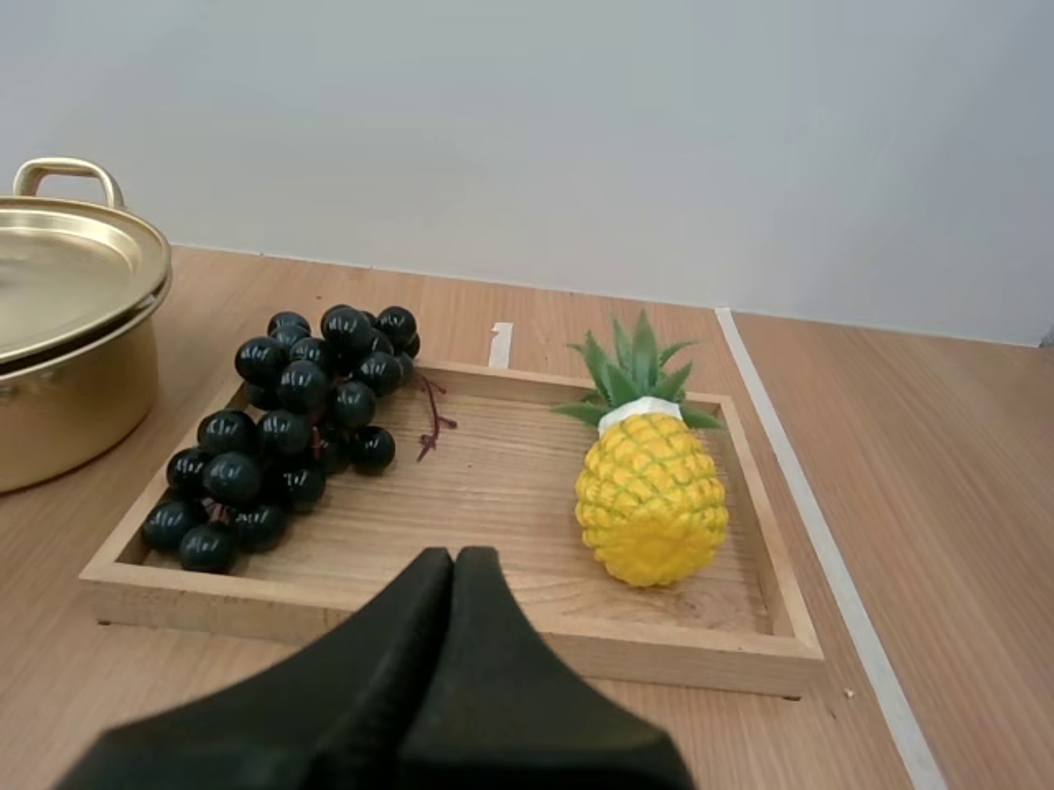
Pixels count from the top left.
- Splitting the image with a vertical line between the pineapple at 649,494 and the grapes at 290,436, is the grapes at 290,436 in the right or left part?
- Left
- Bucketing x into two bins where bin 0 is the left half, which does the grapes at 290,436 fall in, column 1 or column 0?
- Column 0
